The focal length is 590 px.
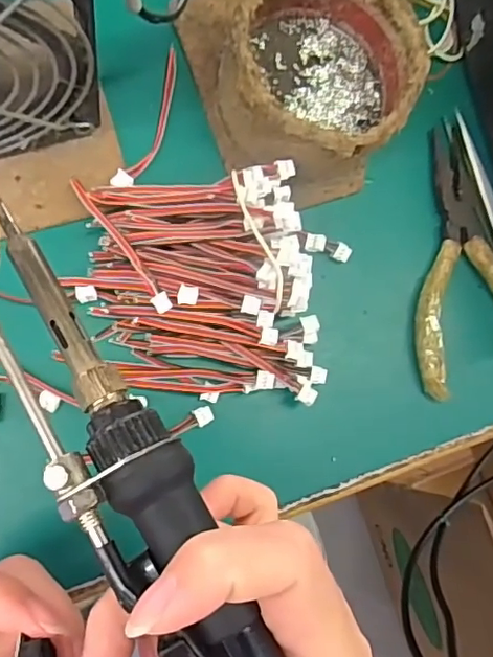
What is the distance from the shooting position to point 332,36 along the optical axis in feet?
0.993

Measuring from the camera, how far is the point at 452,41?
322mm

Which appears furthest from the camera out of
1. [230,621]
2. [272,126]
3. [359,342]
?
[359,342]

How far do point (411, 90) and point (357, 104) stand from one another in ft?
0.126

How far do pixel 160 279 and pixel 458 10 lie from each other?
204 millimetres

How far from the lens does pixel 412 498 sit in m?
0.838

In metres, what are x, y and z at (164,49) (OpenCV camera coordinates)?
(-0.038, -0.128, 0.287)

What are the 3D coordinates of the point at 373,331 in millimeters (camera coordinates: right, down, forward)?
(62, 2, 293)

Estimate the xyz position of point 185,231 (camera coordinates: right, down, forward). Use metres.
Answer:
(-0.026, -0.041, 0.260)

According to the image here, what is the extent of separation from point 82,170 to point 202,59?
3.06 inches

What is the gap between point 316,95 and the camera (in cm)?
29.4

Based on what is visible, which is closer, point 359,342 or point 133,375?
point 133,375

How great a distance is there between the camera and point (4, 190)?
0.864 ft

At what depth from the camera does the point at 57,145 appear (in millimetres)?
272

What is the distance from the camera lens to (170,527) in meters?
0.137

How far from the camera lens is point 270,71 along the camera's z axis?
298 millimetres

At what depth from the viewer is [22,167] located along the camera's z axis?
0.268 m

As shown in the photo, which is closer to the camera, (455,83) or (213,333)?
(213,333)

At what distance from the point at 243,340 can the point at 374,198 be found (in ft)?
0.328

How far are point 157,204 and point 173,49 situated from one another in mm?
78

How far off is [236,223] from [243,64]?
62 millimetres

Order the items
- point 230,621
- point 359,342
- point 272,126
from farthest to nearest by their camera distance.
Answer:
1. point 359,342
2. point 272,126
3. point 230,621

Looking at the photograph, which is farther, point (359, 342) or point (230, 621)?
point (359, 342)
